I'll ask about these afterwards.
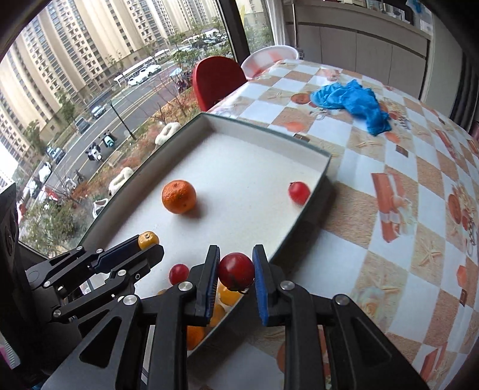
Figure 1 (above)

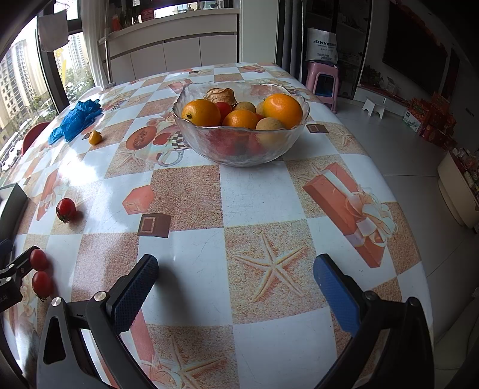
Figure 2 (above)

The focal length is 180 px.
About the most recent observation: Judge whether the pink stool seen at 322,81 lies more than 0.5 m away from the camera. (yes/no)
Yes.
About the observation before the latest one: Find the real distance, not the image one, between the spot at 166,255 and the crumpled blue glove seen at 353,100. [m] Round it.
0.37 m.
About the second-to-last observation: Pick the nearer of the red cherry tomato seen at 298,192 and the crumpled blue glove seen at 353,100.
The red cherry tomato.
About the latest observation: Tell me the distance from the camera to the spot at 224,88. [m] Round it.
0.18 m.
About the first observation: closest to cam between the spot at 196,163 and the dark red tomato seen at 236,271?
The dark red tomato seen at 236,271.
